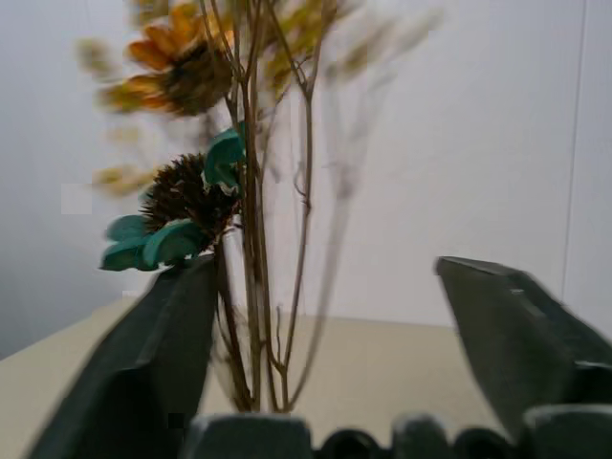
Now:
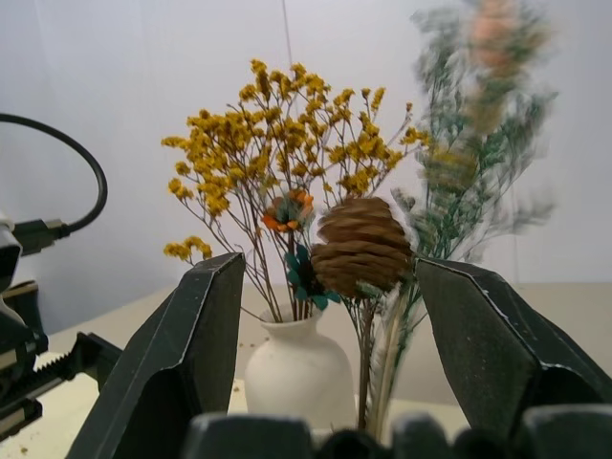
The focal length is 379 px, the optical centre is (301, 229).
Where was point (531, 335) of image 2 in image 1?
on the gripper
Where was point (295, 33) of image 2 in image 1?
out of view
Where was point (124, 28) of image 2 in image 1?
out of view
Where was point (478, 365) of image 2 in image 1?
on the gripper
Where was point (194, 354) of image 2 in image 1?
on the gripper
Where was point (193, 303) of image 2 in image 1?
on the gripper
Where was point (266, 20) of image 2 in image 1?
out of view
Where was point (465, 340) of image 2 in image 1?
on the gripper
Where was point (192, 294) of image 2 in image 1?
on the gripper
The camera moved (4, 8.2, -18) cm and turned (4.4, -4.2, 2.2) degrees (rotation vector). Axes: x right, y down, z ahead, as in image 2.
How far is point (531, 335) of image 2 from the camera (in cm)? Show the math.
Match in image 1: it moves with the camera, so can't triangulate
Depth ≈ 6.3 cm
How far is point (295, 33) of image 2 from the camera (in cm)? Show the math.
Match in image 1: out of view, so can't triangulate
Depth ≈ 75.0 cm
